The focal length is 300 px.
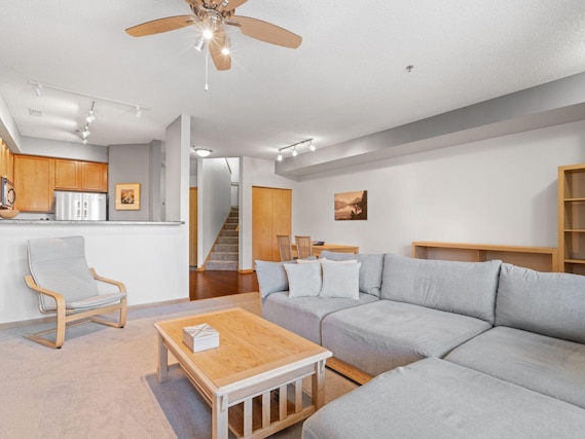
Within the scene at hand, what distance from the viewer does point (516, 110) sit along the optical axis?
3523 millimetres

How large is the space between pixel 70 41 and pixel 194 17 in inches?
54.9

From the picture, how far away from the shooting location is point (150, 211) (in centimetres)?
585

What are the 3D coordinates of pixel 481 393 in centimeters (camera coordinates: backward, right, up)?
(-124, 76, -70)

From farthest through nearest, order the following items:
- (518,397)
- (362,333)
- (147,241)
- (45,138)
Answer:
(45,138)
(147,241)
(362,333)
(518,397)

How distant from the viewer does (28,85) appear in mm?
3270

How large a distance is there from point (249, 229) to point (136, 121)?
3.23 m

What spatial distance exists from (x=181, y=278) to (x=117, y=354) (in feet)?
5.89

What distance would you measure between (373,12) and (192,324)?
8.40ft

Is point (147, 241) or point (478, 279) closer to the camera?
point (478, 279)

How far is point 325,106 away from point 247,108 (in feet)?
3.37

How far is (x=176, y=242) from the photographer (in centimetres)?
422

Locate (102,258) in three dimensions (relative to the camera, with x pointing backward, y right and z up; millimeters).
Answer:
(-3689, -2365, -486)

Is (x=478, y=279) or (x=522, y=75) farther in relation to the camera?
(x=522, y=75)

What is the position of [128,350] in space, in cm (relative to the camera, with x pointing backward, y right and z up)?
(-257, -142, -113)

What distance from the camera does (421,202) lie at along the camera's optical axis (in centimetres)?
518

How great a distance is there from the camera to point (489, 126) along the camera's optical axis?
3.85m

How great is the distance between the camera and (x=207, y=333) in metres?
1.74

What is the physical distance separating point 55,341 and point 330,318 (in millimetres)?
2524

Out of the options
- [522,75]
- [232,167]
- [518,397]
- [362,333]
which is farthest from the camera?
[232,167]

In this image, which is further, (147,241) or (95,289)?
(147,241)

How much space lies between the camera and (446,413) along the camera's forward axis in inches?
43.3

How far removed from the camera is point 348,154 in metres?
5.56
